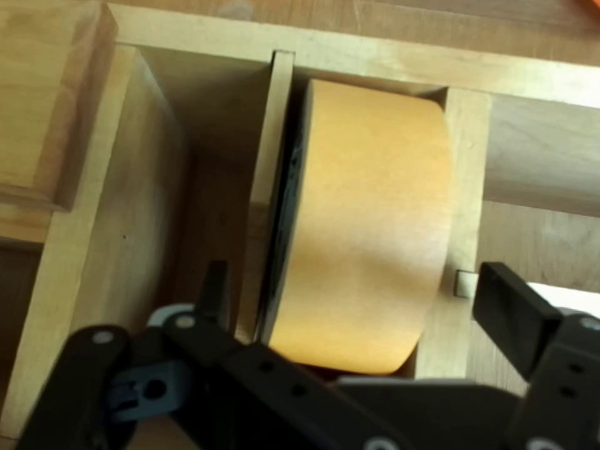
Query: In this picture, how far from the camera is the surface at [150, 363] in centimetres?
Result: 10.8 cm.
Query: Please compare the surface at [522, 20] and the surface at [135, 307] and say which is nearer to the camera.
Result: The surface at [135, 307].
Query: Order the cubbyhole near [466, 144] and the tan roll near [366, 231] by distance to the camera: which is closest?
Result: The tan roll.
Query: i need the depth for the surface at [373, 114]
Give it in centimetres.
Result: 17.1 cm.
